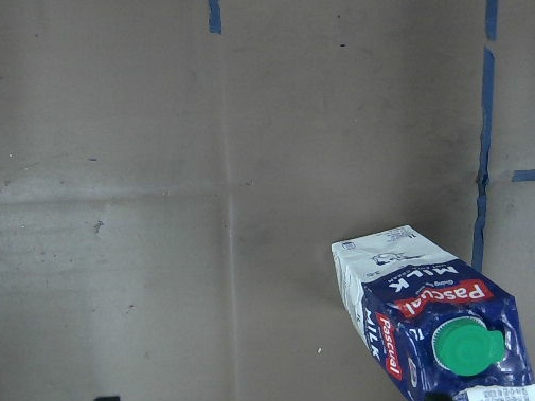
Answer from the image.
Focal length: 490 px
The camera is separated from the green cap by 0.276m.
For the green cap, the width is 0.036m.
